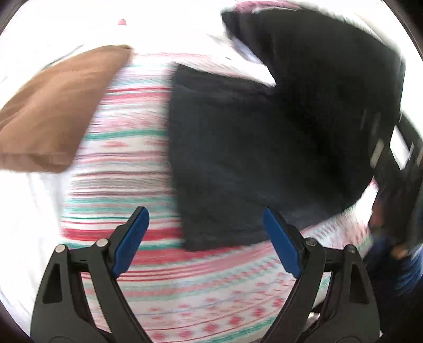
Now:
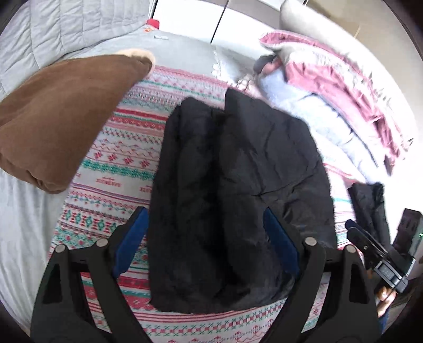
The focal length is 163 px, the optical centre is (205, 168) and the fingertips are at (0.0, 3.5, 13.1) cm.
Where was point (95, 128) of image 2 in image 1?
[91, 108]
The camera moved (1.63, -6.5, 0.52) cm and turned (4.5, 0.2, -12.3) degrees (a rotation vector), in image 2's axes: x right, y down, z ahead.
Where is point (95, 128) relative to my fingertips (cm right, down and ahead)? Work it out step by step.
Same point in image 1: (91, 108)
Lens distortion: too large to triangulate
Estimated depth: about 21.8 cm
Right of the camera: about -18.2 cm
Down from the camera: about -6.6 cm
From the fingertips = (right, down, depth) - fingertips = (-18.2, -6.6, 21.8) - (0.0, 3.5, 13.1) = (-18.2, -10.1, 8.7) cm
Between the fingers? no
